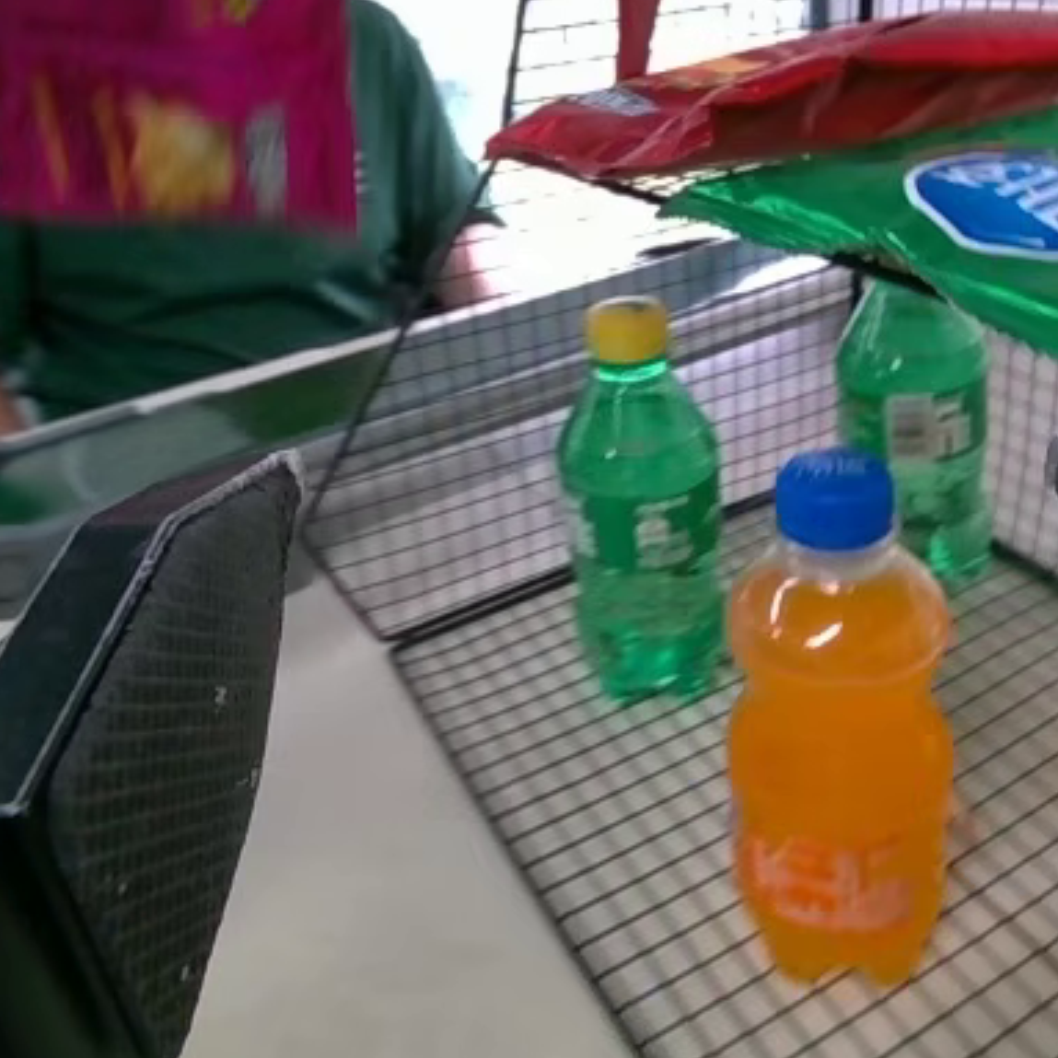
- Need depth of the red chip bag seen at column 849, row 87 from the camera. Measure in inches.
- 10.4 inches
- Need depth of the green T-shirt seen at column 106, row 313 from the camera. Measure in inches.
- 34.5 inches
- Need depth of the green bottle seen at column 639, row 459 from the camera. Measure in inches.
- 14.9 inches
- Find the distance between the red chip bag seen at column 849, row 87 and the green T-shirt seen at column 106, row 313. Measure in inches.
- 29.9 inches
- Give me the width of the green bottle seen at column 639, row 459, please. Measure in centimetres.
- 5.6 centimetres
